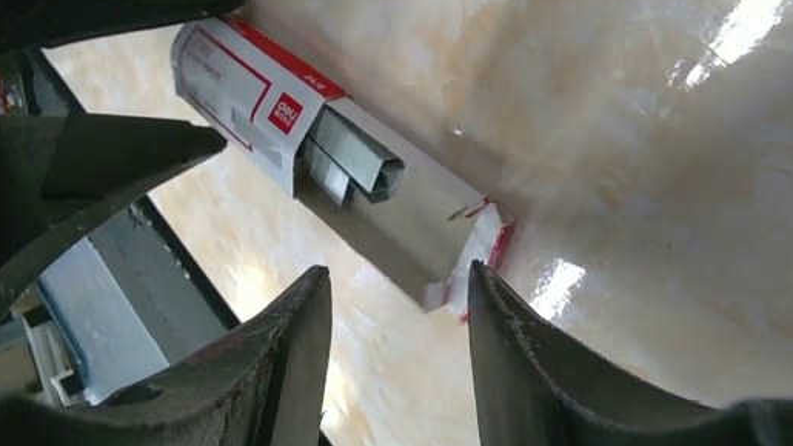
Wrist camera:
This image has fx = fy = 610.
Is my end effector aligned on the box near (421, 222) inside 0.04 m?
Yes
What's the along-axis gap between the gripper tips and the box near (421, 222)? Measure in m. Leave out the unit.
0.028
